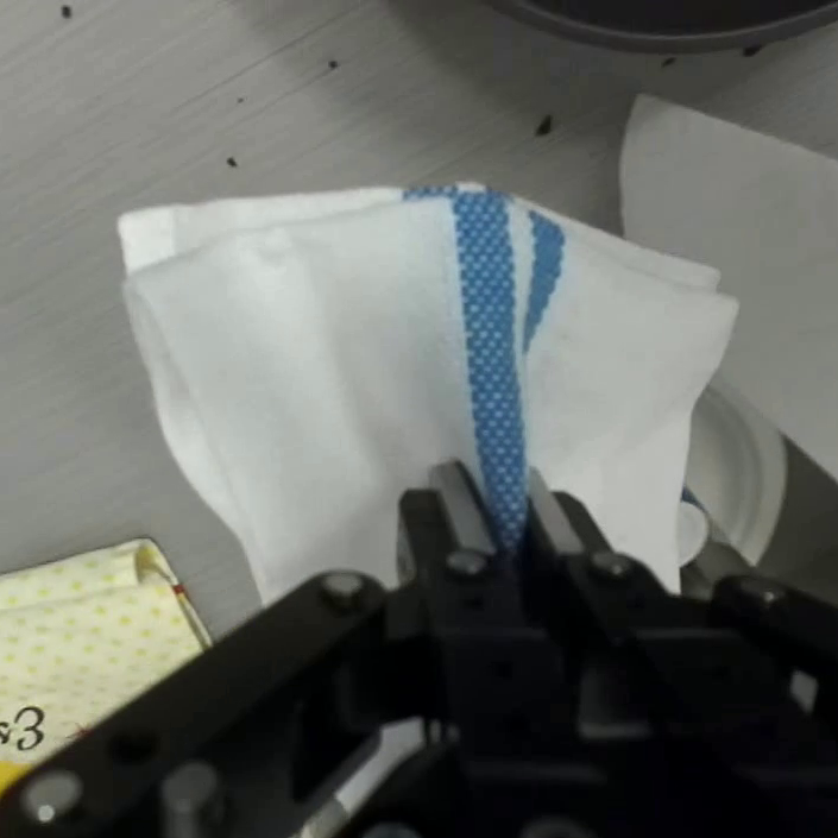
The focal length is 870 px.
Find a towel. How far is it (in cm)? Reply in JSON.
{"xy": [388, 331], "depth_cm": 16.1}
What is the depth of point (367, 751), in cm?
12.2
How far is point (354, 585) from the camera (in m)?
0.119
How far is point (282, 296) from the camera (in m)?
0.163
